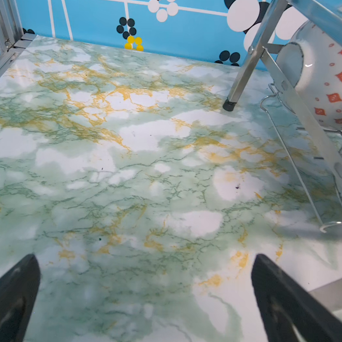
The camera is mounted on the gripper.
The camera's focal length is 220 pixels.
**Question:** As the gripper's camera sees it, which way, up or down, to aim at the red-diamond bowl at (x=336, y=70)?
**Answer:** up

**Question:** Does reaching the red-diamond bowl at (x=336, y=70) mean moving the hand left or right?
**Answer:** right

**Question:** Along the gripper's forward direction, how far do the fingertips have left to the red-diamond bowl at (x=336, y=70)? A rough figure will do.
**Answer:** about 13 centimeters

